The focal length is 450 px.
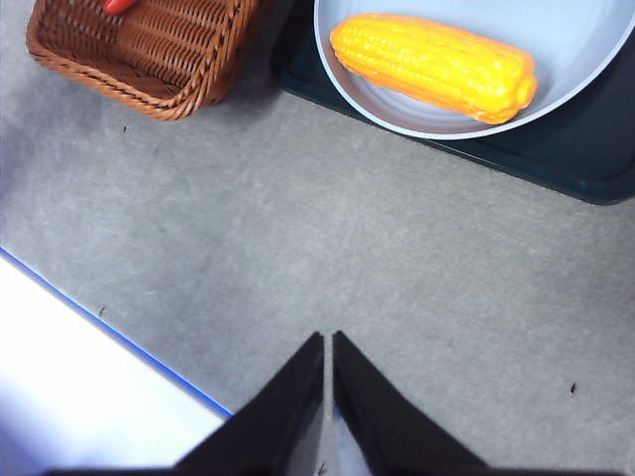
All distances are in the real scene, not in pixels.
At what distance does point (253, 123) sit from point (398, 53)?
0.13 m

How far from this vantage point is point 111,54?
402 mm

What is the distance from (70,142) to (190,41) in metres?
0.15

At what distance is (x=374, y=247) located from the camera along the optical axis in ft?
1.00

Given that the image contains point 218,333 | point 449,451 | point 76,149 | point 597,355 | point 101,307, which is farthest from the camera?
point 76,149

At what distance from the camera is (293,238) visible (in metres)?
0.33

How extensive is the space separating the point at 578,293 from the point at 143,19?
1.310 ft

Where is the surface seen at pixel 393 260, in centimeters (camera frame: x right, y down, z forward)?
(5.1, 1.5, 29.8)

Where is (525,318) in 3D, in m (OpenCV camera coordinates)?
(0.123, 0.048, 0.265)

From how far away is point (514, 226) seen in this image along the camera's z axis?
0.28m

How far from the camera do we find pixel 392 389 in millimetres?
87

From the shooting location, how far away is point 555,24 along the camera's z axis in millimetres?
276

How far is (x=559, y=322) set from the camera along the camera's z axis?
259 mm

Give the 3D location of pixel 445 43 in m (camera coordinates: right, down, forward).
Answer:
(0.074, -0.112, 0.259)

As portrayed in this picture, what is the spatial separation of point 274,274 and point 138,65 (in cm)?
22.3

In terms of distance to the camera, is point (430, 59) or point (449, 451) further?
point (430, 59)

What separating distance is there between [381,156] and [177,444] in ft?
0.84

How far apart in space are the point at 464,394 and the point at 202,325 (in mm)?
191

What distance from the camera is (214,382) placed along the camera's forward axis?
1.086ft

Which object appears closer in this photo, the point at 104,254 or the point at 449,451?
the point at 449,451

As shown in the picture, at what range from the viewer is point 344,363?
0.10 m

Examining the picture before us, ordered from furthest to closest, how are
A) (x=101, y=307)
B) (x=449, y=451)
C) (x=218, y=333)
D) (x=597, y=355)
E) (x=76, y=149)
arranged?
(x=76, y=149) → (x=101, y=307) → (x=218, y=333) → (x=597, y=355) → (x=449, y=451)

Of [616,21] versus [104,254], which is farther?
[104,254]
